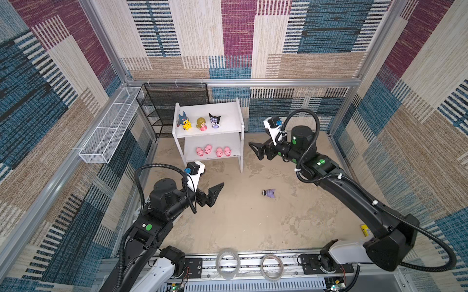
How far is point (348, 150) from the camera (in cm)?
110.1
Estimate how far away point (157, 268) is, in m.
0.600
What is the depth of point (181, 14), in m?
0.740
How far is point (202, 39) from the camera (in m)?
0.810
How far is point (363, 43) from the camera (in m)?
0.845
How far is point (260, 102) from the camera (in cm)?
109.8
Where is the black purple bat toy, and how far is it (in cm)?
(214, 120), 74.9 cm
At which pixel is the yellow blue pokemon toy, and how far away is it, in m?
(183, 120), 0.749 m
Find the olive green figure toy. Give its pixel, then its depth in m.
(200, 121), 0.753 m
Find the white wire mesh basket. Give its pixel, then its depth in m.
(100, 147), 0.717 m
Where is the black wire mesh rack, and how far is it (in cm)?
(159, 100), 106.4 cm
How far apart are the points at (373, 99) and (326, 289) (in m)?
0.856
